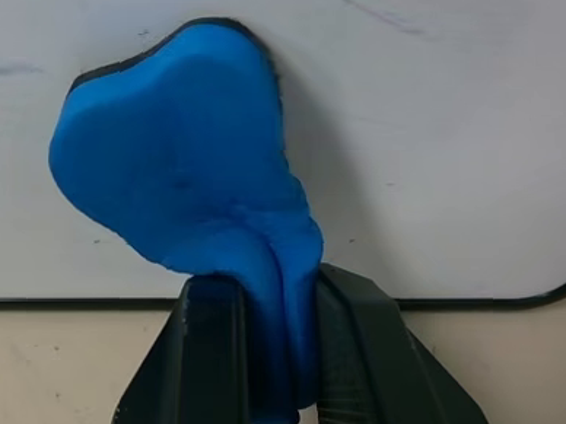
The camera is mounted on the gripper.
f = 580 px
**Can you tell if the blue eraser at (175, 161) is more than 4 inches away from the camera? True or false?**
False.

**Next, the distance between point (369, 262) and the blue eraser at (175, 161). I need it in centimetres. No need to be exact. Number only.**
6

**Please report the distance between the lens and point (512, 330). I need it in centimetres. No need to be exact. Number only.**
14

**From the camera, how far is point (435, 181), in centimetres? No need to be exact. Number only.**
11

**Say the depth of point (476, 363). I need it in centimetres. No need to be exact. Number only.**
14

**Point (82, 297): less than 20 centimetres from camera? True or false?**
True.

